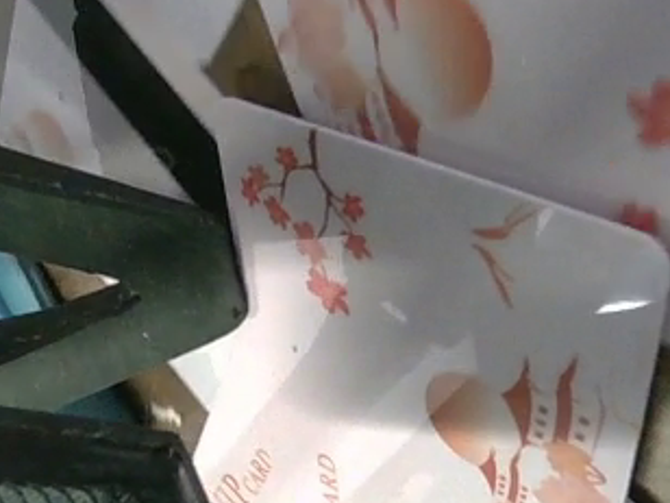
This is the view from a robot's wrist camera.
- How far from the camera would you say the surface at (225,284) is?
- Approximately 111 mm.
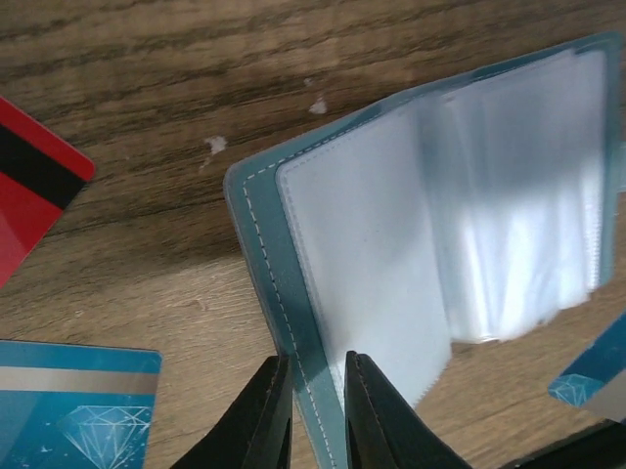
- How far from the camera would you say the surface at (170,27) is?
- Approximately 101 mm.
